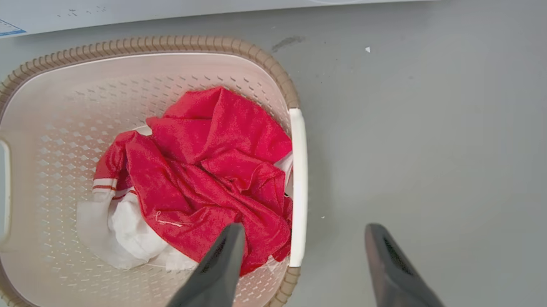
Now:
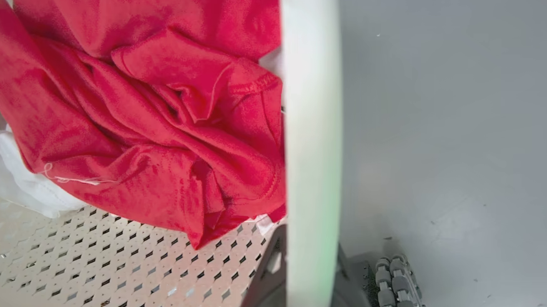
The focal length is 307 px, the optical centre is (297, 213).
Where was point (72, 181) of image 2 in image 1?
moved
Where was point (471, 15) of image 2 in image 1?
[435, 201]
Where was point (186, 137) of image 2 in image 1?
moved
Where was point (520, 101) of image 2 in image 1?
[506, 279]
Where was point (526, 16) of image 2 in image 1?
[491, 199]
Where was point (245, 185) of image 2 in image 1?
moved
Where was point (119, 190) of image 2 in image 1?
moved
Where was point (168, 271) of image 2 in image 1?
out of view
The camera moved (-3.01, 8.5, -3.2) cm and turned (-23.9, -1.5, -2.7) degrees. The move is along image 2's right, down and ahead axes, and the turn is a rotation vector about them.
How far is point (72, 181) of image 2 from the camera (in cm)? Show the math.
Same point in image 1: it moved, so can't triangulate
Depth ≈ 17.6 cm
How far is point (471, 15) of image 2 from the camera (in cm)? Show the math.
Same point in image 1: (435, 201)
Lens distortion: too large to triangulate
Depth ≈ 36.0 cm
